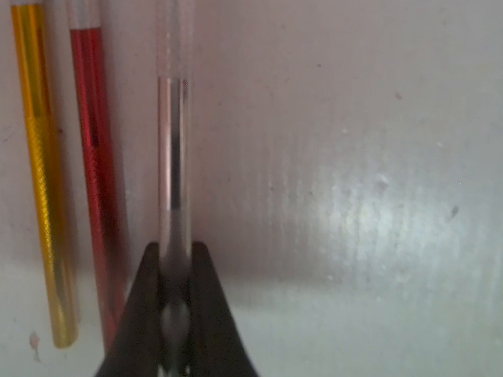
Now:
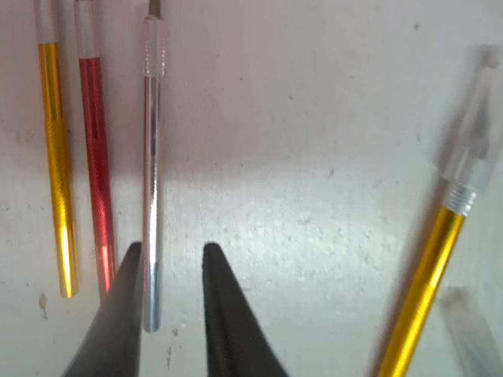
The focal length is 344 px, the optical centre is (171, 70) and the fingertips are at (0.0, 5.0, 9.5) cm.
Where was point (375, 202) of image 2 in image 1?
out of view
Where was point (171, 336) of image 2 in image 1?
out of view
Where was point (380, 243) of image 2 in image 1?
out of view
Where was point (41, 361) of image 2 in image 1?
out of view
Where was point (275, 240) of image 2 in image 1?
[353, 298]
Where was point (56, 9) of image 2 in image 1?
out of view
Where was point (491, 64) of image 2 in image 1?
out of view
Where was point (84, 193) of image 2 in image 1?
[81, 213]
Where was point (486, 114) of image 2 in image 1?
out of view
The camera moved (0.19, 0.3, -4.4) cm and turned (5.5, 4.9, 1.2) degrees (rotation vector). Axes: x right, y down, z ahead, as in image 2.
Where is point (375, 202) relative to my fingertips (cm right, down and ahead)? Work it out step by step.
Match in image 1: out of view, so can't triangulate
Depth by eye ≈ 13.0 cm
Right of the camera ≈ 7.7 cm
Down from the camera ≈ 4.7 cm
Offset = (right, down, depth) − fingertips = (7.7, 4.7, 13.0) − (0.0, 5.0, 9.5) = (7.7, -0.3, 3.5) cm
Between the fingers? no
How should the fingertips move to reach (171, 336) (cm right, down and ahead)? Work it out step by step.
Match in image 1: out of view, so can't triangulate
Depth by eye ≈ 14.0 cm
Right of the camera ≈ 0.0 cm
Down from the camera ≈ 10.2 cm
Offset = (right, down, depth) − fingertips = (0.0, 10.2, 14.0) − (0.0, 5.0, 9.5) = (0.0, 5.2, 4.5) cm
Between the fingers? no
